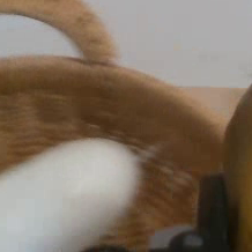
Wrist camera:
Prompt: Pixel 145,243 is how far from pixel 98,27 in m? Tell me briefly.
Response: As the crow flies, pixel 98,27 to pixel 145,243 is 0.12 meters.

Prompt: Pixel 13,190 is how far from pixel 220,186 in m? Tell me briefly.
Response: As the crow flies, pixel 220,186 to pixel 13,190 is 0.19 meters.

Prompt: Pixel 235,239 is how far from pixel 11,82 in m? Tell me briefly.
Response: As the crow flies, pixel 11,82 to pixel 235,239 is 0.23 meters.

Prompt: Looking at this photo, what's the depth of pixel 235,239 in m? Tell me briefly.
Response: In camera coordinates, pixel 235,239 has a depth of 0.16 meters.

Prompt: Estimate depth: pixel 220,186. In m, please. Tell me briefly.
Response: The camera sees pixel 220,186 at a depth of 0.17 meters.

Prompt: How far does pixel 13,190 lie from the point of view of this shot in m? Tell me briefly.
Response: Measured from the camera, pixel 13,190 is 0.34 meters away.

